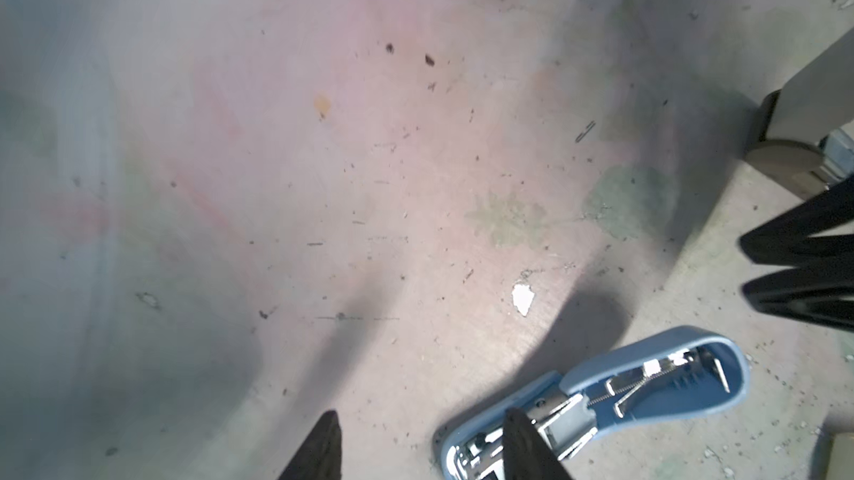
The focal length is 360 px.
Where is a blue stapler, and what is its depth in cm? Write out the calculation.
Position in the image: (677, 376)
Endpoints: (444, 475), (737, 347)
Size in pixels = sqrt((737 - 444)**2 + (475 - 347)**2) = 320 px
Physical size ~ 11.5 cm
Depth = focal length * physical size / size in pixels = 360 * 11.5 / 320 = 12.9 cm
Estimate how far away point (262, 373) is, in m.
0.129
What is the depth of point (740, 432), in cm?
17.7
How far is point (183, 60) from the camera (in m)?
0.121
